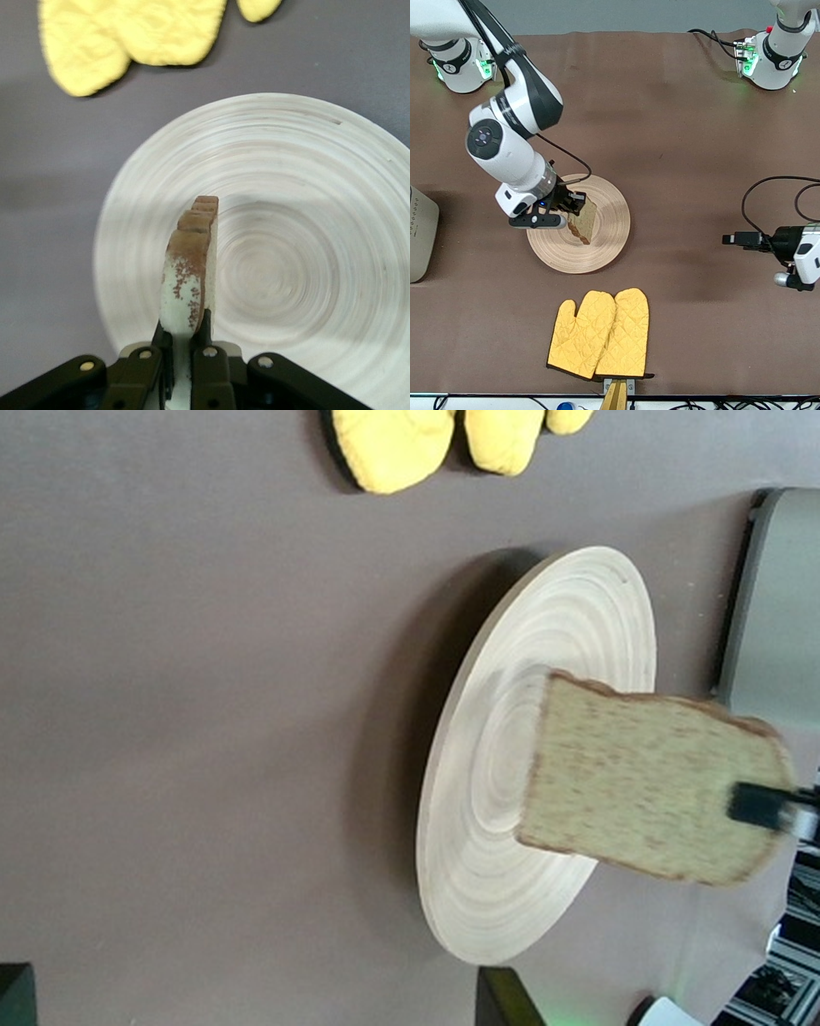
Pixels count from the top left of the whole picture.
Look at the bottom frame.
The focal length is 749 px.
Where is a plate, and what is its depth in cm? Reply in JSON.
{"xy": [507, 722], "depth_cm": 52.0}
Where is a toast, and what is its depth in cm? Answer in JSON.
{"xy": [642, 804], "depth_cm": 46.3}
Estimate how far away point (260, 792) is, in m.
0.392
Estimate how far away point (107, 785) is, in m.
0.326
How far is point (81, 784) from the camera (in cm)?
31.7
